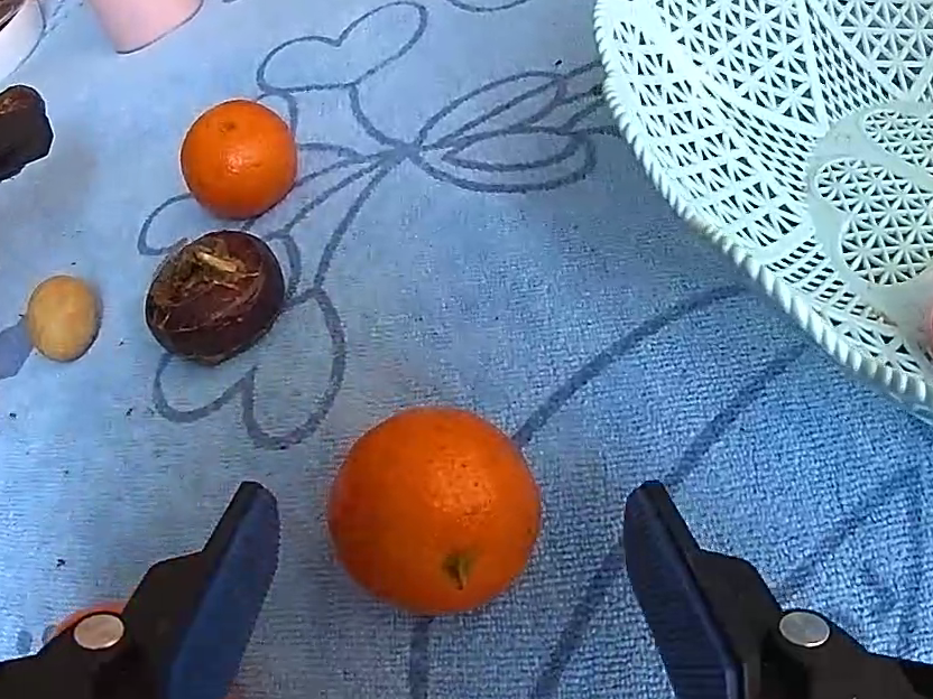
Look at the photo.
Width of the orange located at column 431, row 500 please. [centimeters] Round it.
roughly 4 cm
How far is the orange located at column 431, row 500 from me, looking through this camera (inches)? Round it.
4 in or so.
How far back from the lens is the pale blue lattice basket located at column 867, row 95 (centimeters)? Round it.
Estimated at 18 cm.
